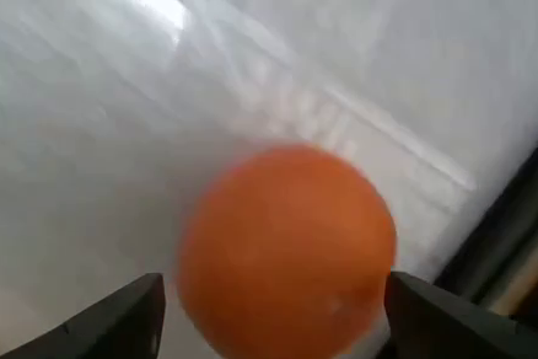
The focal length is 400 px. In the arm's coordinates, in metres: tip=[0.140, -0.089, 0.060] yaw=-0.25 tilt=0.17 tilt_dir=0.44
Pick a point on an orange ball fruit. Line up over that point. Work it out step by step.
Orange ball fruit: at (285, 257)
Where the gripper would land: (270, 280)
Offset right in the picture ≈ 0.005 m
Offset up in the picture ≈ 0.006 m
Picture right, in the arm's axes = (cos(yaw), sin(yaw)) = (cos(-0.25), sin(-0.25)) = (0.969, -0.247)
Picture up, in the arm's axes = (-sin(yaw), cos(yaw)) = (0.247, 0.969)
Move = offset right · picture right + offset up · picture up = 0.005 · (0.969, -0.247) + 0.006 · (0.247, 0.969) = (0.006, 0.005) m
Goal = tip + move = (0.140, -0.089) + (0.006, 0.005) = (0.146, -0.084) m
Length of the move = √(0.006² + 0.005²) = 0.008 m
Already lined up (within 0.02 m)? 0.008 < 0.02, so yes
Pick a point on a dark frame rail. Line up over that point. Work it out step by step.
Dark frame rail: at (528, 234)
Where the gripper would land: (270, 280)
Offset right in the picture ≈ 0.146 m
Offset up in the picture ≈ -0.009 m (measured in the arm's xy plane; from this camera angle, the point appears above the landing spot)
Picture right, in the arm's axes = (cos(yaw), sin(yaw)) = (cos(-0.25), sin(-0.25)) = (0.969, -0.247)
Picture up, in the arm's axes = (-sin(yaw), cos(yaw)) = (0.247, 0.969)
Move = offset right · picture right + offset up · picture up = 0.146 · (0.969, -0.247) + (-0.009) · (0.247, 0.969) = (0.139, -0.045) m
Goal = tip + move = (0.140, -0.089) + (0.139, -0.045) = (0.279, -0.134) m
Length of the move = √(0.139² + (-0.045)²) = 0.146 m
Already lined up (within 0.02 m)? 0.146 ≥ 0.02, so no
